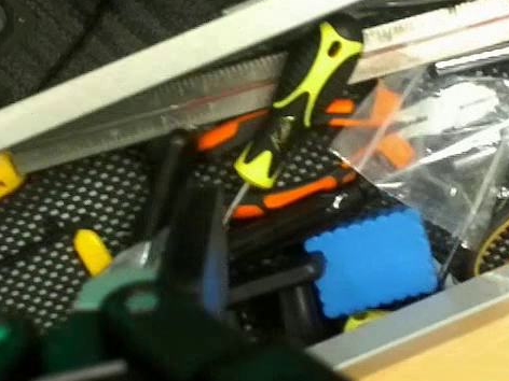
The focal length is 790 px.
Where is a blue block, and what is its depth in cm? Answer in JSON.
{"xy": [372, 259], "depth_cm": 45.8}
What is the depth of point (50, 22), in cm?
127.8
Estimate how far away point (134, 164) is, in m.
0.45
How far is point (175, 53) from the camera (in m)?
0.41
